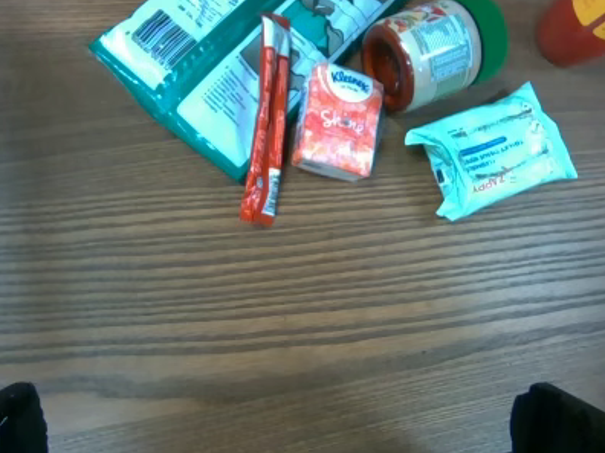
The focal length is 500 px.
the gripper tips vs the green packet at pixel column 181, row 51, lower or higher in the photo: Lower.
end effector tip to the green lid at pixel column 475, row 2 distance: 342 millimeters.
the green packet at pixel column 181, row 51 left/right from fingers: 73 millimeters to the left.
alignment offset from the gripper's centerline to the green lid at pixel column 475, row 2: 132 millimeters to the right; 67 millimeters up.
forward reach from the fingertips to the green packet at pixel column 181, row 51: 295 millimeters.
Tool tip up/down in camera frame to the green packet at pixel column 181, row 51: Up.
